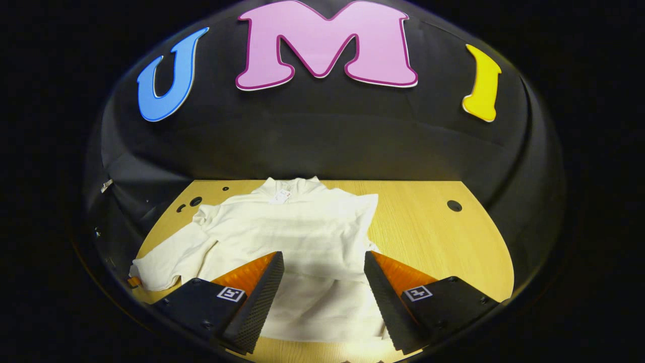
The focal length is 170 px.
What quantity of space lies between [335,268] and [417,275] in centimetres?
19.6

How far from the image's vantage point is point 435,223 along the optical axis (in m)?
0.322

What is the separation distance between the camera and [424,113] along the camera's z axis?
0.285 metres

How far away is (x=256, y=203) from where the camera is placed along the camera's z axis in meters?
0.404

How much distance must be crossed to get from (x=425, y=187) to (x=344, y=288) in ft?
1.330

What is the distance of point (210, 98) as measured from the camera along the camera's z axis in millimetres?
252

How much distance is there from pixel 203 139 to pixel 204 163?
5.35 inches

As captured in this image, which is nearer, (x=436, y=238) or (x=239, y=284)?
(x=239, y=284)

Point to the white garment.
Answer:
(297, 237)

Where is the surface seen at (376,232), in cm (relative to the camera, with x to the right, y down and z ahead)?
(11.6, 11.6, 32.8)

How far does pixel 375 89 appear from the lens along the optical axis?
0.256 m

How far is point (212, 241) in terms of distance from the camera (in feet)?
0.948

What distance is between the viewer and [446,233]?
0.290 meters

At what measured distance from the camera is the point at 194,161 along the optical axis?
44.0cm

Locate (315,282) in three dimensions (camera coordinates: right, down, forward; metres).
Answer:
(-0.014, 0.192, 0.238)

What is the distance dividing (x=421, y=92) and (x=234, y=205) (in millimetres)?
574

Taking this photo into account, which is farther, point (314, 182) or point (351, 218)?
point (314, 182)

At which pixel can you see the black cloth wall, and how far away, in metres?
(322, 141), 0.373 metres

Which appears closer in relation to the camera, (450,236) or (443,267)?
(443,267)
